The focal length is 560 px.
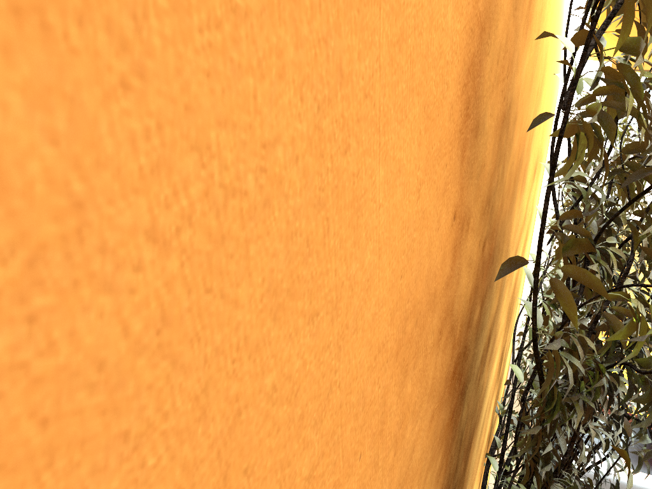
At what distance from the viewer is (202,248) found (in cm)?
23

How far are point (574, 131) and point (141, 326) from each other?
2.61 ft

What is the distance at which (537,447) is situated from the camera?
110cm

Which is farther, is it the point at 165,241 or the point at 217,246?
the point at 217,246

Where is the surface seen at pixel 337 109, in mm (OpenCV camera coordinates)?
(7, -80, 335)

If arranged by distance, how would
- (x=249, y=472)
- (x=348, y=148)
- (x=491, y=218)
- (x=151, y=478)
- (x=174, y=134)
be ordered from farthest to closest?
(x=491, y=218) → (x=348, y=148) → (x=249, y=472) → (x=151, y=478) → (x=174, y=134)

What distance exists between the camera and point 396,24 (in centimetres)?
41

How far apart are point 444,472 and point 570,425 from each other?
280 mm

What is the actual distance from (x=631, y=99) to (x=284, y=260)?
0.60 m

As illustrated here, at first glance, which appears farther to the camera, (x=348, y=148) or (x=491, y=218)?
(x=491, y=218)

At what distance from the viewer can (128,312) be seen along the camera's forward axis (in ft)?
0.64

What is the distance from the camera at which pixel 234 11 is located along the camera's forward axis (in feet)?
0.73

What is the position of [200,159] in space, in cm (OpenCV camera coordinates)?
(-5, -3, 22)

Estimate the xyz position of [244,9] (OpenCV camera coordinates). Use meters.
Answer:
(-0.03, -0.10, 0.23)

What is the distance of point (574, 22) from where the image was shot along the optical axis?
21.7ft

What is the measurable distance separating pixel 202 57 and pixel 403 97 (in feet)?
0.89

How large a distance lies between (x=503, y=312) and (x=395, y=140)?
5.59 ft

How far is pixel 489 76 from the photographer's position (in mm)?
835

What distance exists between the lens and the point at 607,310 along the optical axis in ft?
4.30

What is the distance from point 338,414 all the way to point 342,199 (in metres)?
0.17

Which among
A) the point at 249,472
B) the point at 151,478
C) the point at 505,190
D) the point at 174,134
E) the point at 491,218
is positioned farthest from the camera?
the point at 505,190

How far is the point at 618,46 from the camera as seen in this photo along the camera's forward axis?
0.73 metres
